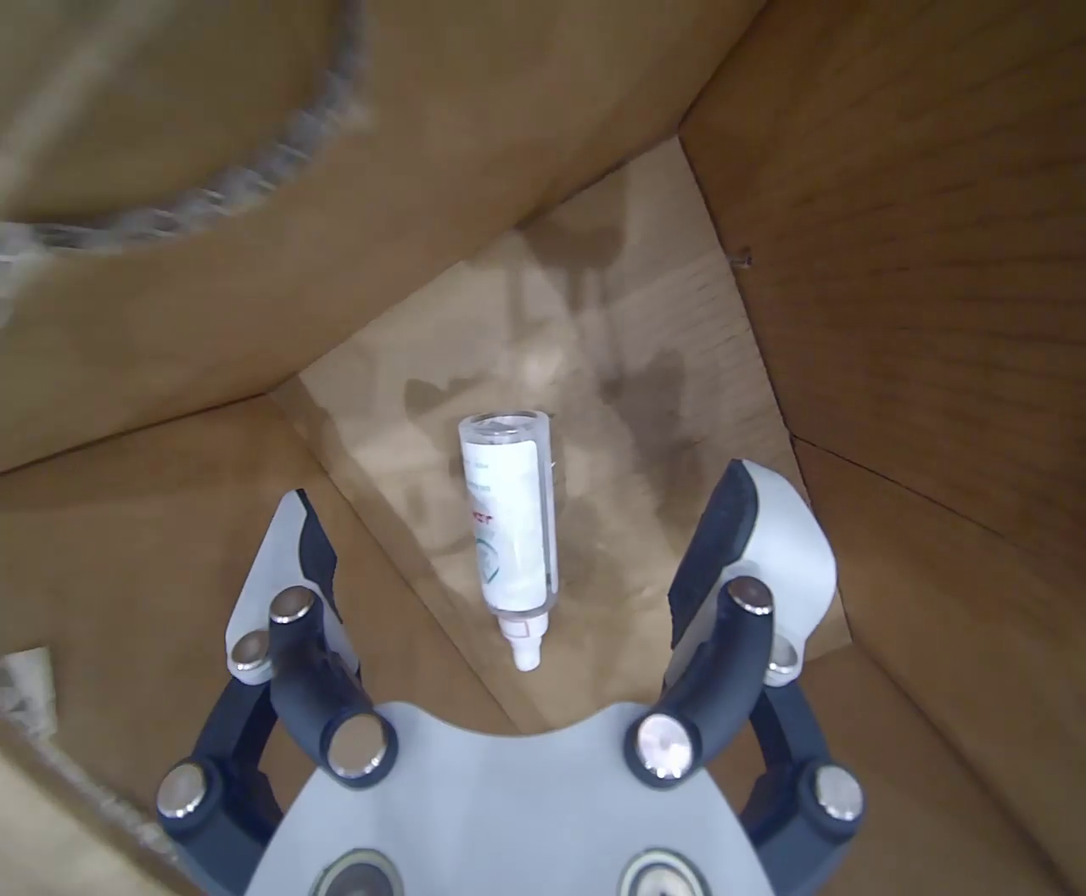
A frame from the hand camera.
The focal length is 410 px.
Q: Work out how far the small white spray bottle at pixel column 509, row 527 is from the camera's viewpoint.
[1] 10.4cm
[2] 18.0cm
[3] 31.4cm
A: [2]
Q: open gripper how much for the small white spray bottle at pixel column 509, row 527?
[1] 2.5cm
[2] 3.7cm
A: [2]
